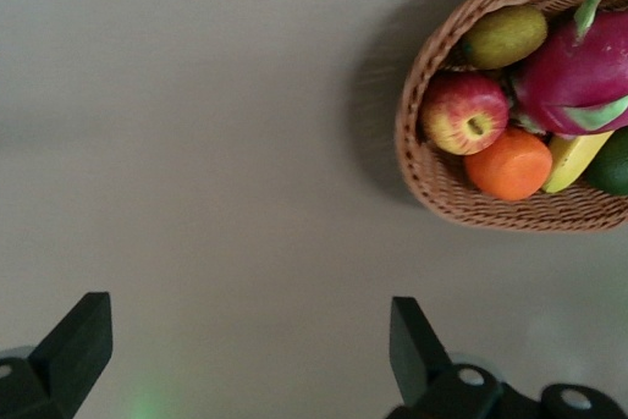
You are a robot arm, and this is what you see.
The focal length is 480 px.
Q1. Pulling the apple at (463, 114) to centre it in the picture: is the leading edge its left or right side?
A1. left

Q2. If the photo is cropped starting at the lower edge, would the apple at (463, 114) be removed before the rough yellow-green fruit at (510, 32)?
A2. yes

Q3. In an unaltered print of this photo, which half, left or right, should you tell a friend to check for the apple at (463, 114)?
A3. right

